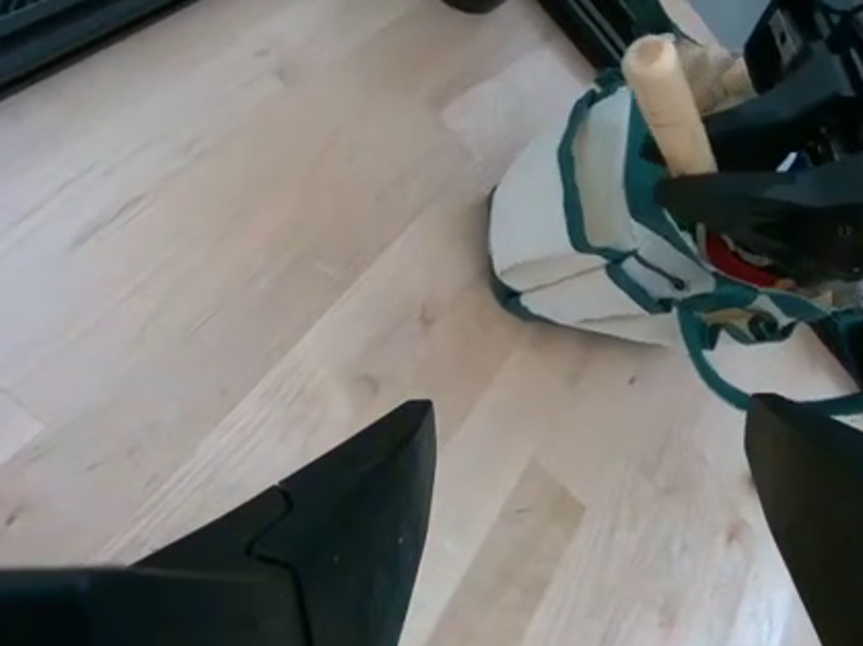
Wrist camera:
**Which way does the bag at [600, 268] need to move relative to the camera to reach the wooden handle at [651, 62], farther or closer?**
closer

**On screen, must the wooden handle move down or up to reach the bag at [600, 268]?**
down

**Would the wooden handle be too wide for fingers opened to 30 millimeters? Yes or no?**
no

